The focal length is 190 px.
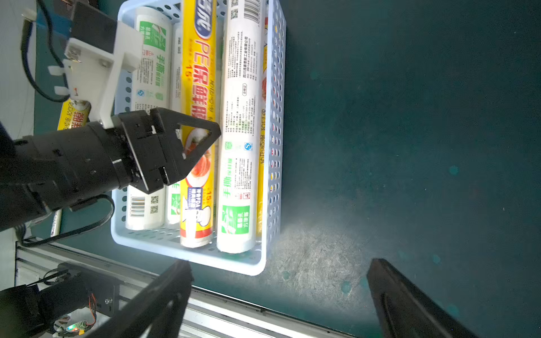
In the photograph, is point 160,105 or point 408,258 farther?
point 160,105

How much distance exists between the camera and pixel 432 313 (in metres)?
0.07

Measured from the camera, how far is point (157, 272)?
370mm

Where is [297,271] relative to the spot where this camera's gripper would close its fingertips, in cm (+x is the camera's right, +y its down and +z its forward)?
(3.4, 9.6, 18.8)

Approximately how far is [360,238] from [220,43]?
325mm

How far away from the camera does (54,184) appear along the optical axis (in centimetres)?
14.4

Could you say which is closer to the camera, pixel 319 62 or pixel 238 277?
pixel 319 62

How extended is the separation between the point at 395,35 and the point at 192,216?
340mm

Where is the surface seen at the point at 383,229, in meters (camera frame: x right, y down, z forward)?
(0.144, 0.078, 0.248)

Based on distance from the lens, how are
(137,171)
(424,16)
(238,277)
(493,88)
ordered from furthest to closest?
(238,277)
(424,16)
(493,88)
(137,171)

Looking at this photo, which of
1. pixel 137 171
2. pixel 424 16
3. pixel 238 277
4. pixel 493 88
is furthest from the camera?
pixel 238 277

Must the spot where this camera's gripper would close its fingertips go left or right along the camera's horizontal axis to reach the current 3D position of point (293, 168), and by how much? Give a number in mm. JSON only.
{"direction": "right", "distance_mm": 30}

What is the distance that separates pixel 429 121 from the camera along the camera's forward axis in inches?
9.24

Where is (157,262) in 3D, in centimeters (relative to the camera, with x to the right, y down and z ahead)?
(-22.7, 17.7, 37.0)

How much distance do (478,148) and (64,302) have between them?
2.358 ft

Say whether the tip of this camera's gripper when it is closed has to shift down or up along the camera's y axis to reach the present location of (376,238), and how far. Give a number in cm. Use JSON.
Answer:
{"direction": "down", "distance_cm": 3.9}

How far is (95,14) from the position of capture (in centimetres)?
17.4

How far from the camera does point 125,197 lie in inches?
11.82

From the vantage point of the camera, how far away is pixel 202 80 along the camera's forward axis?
0.749 ft

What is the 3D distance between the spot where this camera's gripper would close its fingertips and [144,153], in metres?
0.15

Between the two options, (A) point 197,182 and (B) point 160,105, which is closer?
(A) point 197,182

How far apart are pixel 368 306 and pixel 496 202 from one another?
188 mm

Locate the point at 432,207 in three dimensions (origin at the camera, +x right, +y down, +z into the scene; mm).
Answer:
(194, 48, 232)

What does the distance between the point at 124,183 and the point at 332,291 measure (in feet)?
0.93

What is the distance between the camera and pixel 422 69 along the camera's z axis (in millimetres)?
238

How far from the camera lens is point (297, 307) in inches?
11.10

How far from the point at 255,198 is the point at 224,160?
0.06m
